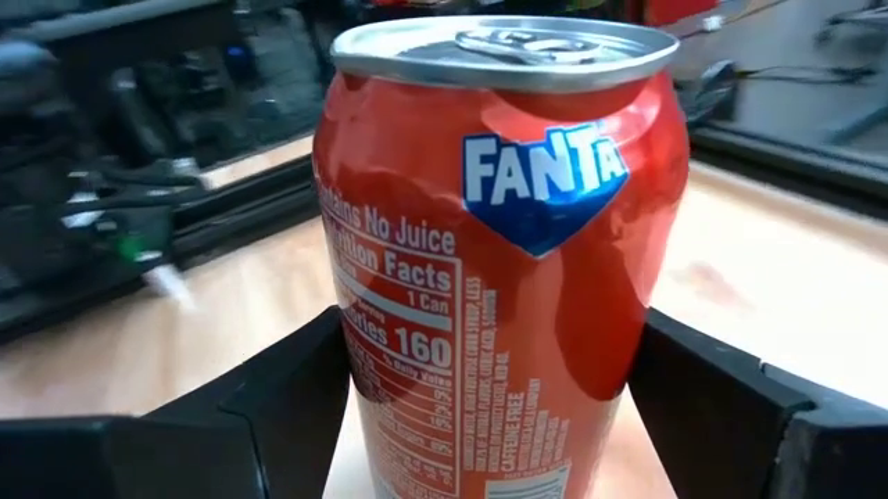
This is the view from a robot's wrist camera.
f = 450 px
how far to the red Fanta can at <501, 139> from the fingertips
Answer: 0.061 metres
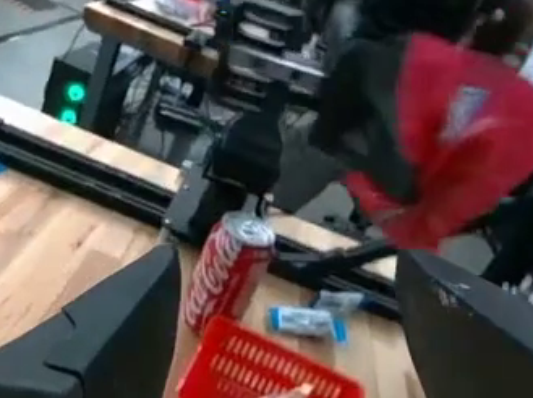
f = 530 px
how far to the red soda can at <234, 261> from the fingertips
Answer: 0.384 metres
